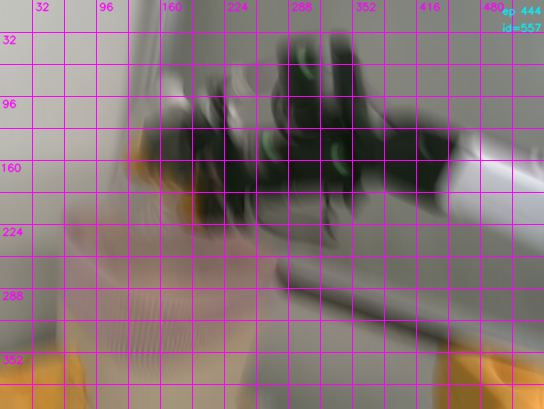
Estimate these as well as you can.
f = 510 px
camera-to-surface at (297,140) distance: 43 cm.
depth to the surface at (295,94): 41 cm.
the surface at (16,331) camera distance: 85 cm.
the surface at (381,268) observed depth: 87 cm.
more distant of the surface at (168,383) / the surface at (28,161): The surface at (28,161).
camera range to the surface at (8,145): 73 cm.
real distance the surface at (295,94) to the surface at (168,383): 35 cm.
